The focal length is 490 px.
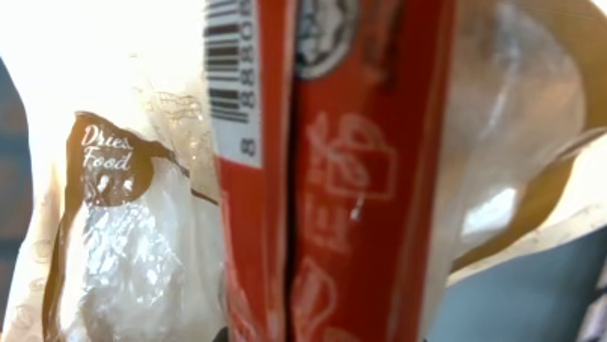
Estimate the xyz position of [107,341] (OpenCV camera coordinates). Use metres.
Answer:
(-0.046, 0.040, 0.114)

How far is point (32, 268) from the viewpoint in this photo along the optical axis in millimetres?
118

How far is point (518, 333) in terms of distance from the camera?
317mm

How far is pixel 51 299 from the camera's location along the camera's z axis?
11.6 centimetres

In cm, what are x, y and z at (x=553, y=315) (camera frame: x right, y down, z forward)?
(16.4, 9.5, 31.7)

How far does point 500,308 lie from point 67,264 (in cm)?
28.9

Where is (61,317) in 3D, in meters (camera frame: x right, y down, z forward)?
(-0.058, 0.035, 0.115)

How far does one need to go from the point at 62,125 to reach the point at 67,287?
1.49 inches

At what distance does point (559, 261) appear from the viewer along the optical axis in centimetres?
32.7

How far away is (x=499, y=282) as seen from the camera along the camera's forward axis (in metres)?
0.328

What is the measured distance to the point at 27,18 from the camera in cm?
11.2

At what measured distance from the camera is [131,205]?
11.1 cm

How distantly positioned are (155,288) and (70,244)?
0.076 ft

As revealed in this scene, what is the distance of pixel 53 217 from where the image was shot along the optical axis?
11.5 cm

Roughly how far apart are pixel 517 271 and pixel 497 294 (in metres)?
0.020

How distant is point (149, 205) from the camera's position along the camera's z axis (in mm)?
111

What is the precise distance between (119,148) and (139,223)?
0.057ft
